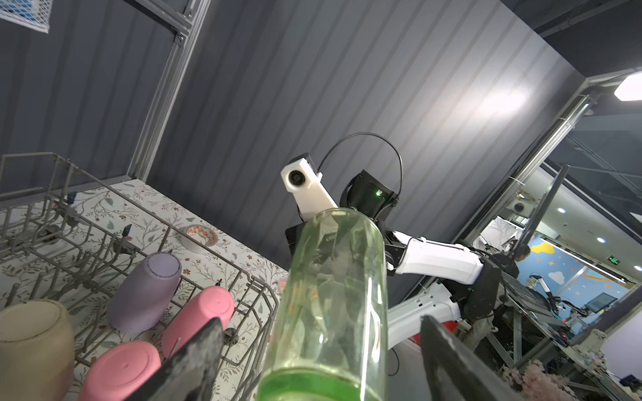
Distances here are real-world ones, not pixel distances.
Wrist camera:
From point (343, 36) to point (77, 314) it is 31.2 inches.
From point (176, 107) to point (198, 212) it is 12.6 inches.
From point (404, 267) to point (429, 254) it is 2.1 inches.
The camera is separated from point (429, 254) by 16.0 inches.
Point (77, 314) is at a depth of 14.3 inches.
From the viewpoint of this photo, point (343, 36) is 24.4 inches away.
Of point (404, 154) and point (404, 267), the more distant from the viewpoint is point (404, 154).
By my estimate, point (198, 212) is 30.9 inches from the camera.
